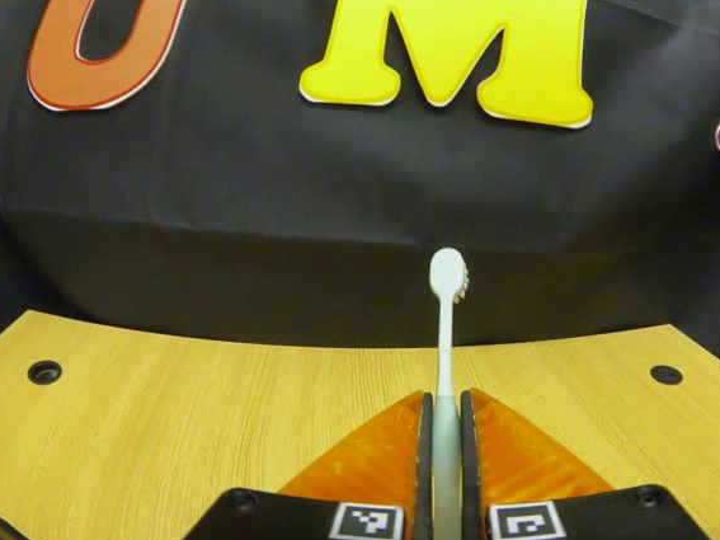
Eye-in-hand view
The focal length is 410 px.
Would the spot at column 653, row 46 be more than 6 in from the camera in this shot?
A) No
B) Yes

B

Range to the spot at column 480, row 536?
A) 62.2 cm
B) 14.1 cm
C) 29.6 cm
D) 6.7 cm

D

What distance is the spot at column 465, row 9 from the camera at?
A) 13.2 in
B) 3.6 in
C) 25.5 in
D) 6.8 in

A

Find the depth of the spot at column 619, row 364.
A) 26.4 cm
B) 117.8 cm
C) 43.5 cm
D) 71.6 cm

C

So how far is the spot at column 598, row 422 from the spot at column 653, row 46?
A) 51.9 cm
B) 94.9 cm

A

